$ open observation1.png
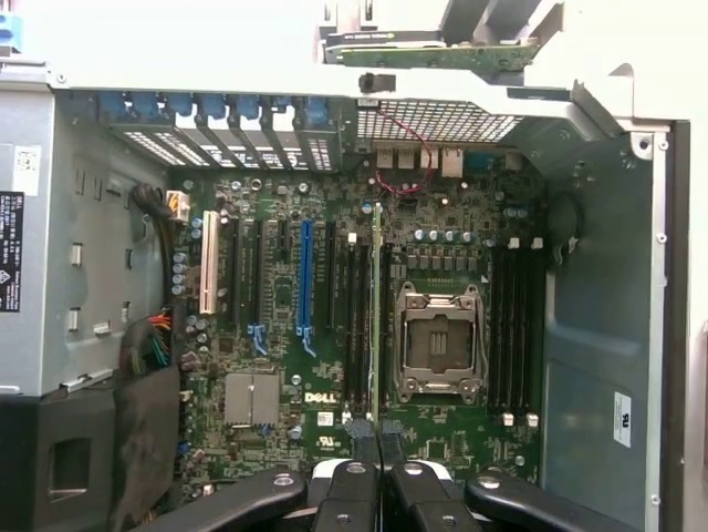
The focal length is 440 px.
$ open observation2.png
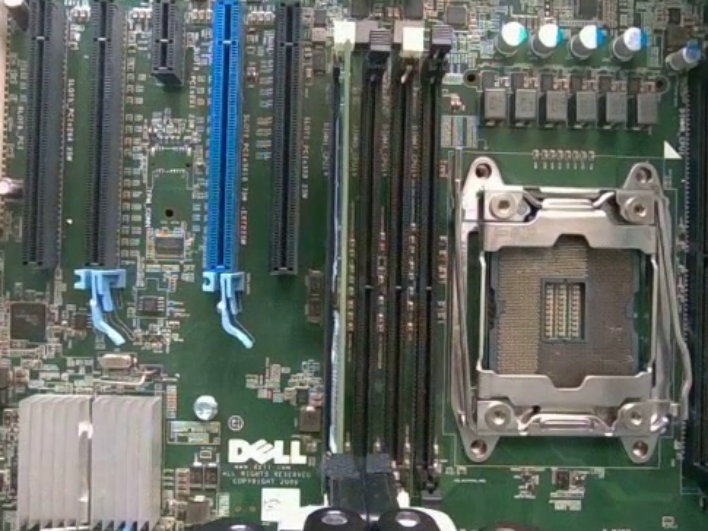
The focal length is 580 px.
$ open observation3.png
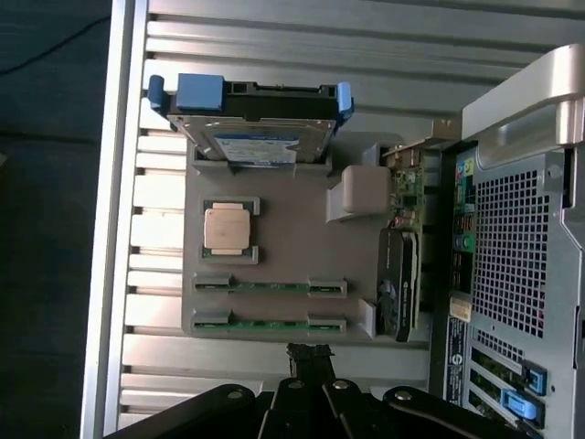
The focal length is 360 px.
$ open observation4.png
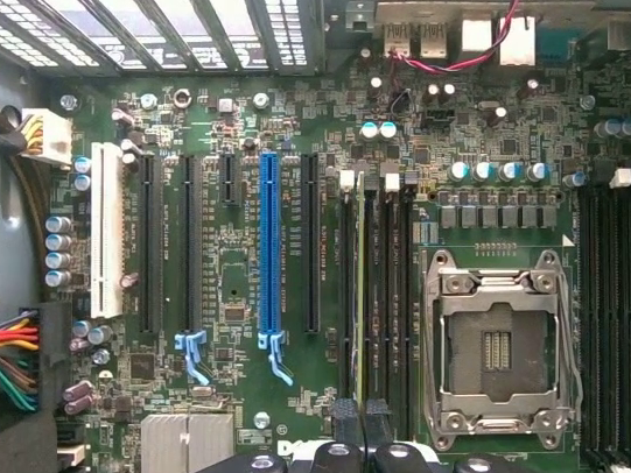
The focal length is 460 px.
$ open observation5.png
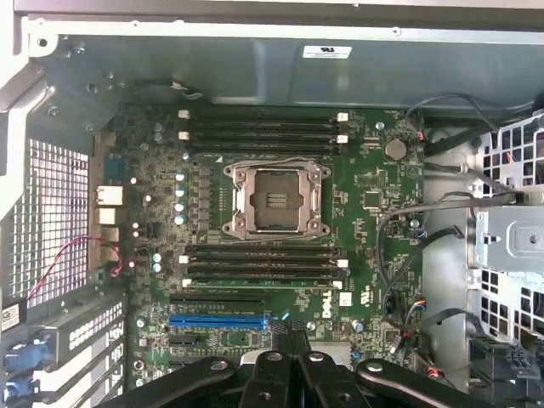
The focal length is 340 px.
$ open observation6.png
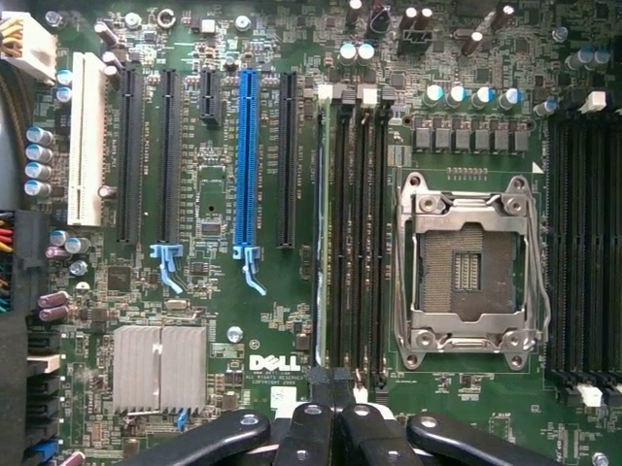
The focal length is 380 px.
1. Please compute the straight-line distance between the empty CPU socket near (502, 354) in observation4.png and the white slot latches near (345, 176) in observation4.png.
~12.2 centimetres
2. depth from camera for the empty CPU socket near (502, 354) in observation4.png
~23.1 centimetres
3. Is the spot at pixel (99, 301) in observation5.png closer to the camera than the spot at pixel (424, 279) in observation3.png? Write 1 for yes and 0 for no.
1
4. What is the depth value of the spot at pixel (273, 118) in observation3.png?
~21.2 centimetres
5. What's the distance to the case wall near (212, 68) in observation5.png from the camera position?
~24.7 centimetres
